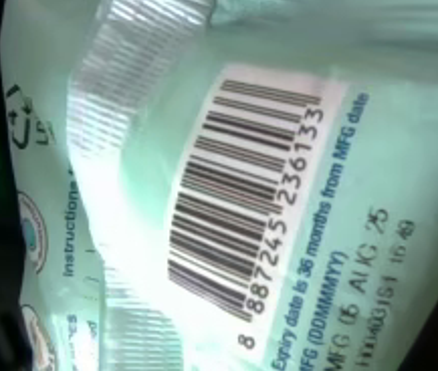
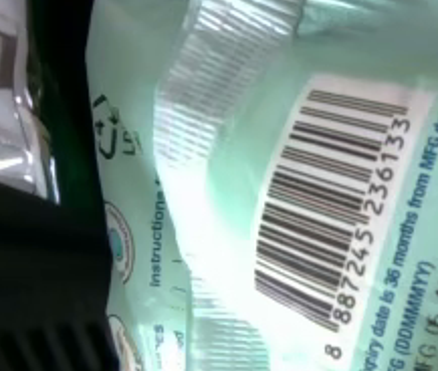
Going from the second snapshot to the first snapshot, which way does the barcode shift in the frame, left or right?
left

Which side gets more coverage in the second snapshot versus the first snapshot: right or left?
left

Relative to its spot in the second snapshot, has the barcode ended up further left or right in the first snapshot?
left

